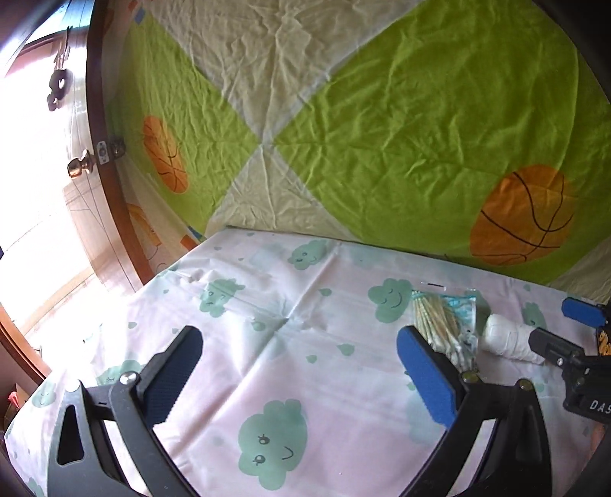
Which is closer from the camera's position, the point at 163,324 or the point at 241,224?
the point at 163,324

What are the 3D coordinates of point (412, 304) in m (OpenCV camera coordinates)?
(0.115, 0.043, 0.212)

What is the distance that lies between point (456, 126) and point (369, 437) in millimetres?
257

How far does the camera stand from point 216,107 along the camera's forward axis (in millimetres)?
244

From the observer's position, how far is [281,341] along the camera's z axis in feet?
0.622

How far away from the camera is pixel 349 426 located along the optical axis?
0.406 feet

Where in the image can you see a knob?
(78,166)

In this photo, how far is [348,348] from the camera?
7.05 inches

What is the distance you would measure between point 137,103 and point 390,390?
1.895 ft

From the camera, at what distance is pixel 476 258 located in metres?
0.225

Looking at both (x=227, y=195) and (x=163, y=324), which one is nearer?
(x=163, y=324)

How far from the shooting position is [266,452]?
11.0cm

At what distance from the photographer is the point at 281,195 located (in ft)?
0.960

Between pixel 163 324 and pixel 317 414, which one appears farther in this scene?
pixel 163 324

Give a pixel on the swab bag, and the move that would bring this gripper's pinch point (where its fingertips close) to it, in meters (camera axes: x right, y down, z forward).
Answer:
(445, 325), offset (0.116, 0.016, 0.023)

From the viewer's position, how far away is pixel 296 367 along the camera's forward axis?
6.62 inches

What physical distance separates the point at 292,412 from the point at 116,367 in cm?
17.8

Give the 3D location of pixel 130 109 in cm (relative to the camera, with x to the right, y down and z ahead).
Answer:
(-35.2, -31.8, 31.5)

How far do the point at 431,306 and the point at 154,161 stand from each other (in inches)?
20.77
